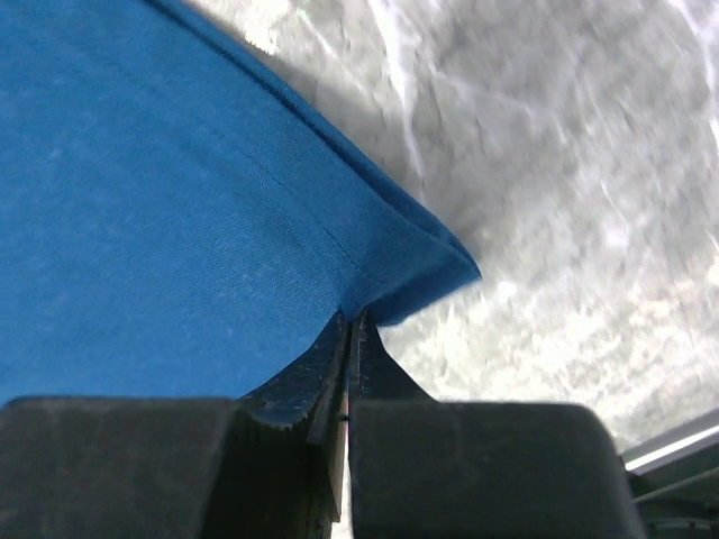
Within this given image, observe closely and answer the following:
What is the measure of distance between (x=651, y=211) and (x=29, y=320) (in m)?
0.231

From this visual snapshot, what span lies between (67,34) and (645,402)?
22.9cm

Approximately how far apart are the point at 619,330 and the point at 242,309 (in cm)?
13.5

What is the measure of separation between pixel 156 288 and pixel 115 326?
0.113ft

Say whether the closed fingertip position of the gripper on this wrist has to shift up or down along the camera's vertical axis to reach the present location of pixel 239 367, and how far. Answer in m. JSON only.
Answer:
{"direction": "down", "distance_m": 0.023}

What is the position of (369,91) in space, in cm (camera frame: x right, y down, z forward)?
(0.0, -4.5, 11.2)

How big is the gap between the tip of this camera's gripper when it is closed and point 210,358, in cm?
7.1

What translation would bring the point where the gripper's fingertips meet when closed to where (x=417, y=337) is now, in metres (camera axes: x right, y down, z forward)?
(0.024, 0.008, 0.016)

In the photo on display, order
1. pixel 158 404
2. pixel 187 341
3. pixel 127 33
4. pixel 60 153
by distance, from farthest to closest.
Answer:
pixel 187 341, pixel 60 153, pixel 127 33, pixel 158 404

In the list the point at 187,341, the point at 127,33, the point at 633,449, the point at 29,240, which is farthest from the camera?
the point at 633,449

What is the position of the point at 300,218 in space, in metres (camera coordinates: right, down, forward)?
(-0.020, -0.015, 0.133)

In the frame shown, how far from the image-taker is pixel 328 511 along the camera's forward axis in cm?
7.6

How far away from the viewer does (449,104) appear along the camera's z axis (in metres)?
0.112

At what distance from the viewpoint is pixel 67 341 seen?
7.36 inches

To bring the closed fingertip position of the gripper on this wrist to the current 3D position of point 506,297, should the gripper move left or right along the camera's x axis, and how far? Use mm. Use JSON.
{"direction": "right", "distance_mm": 52}

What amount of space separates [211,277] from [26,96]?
0.072m

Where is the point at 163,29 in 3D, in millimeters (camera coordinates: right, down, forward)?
(-49, -57, 104)

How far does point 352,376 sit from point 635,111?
0.095 meters

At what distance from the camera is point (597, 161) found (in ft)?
0.389

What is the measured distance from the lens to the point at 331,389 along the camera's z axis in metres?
0.084

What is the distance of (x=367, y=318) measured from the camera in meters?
0.137

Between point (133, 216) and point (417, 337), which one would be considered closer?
point (133, 216)

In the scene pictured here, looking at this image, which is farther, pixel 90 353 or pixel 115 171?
pixel 90 353

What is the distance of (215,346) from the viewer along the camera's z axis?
176 mm

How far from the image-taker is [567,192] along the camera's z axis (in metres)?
0.125

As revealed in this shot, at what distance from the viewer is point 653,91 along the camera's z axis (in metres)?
0.107

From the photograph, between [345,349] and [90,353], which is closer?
[345,349]
